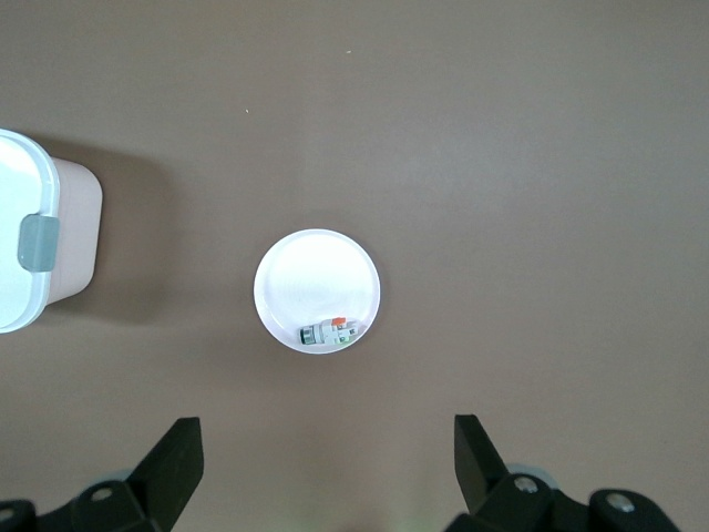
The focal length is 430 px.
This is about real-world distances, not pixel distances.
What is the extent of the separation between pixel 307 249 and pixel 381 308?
0.462ft

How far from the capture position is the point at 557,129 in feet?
2.000

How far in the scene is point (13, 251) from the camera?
490mm

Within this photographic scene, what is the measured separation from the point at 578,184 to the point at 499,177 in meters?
0.116

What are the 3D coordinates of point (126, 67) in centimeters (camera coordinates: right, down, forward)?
(-33.2, -28.9, 61.3)

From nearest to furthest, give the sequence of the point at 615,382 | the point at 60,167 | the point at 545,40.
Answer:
the point at 60,167
the point at 545,40
the point at 615,382

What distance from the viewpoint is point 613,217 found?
622 mm

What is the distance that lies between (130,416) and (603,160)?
0.813 meters

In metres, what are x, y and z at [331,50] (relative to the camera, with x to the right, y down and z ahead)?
(-0.036, -0.308, 0.604)

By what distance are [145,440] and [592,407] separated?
699 millimetres

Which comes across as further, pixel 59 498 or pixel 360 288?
pixel 59 498

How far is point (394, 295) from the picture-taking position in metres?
0.642

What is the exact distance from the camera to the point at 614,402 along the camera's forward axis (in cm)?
65.3

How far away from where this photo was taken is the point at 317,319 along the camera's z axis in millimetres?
644

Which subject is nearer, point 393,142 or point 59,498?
point 393,142

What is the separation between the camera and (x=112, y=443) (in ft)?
2.217

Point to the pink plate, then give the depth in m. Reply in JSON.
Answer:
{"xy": [317, 289], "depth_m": 0.639}

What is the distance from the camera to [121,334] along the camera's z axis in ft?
2.151
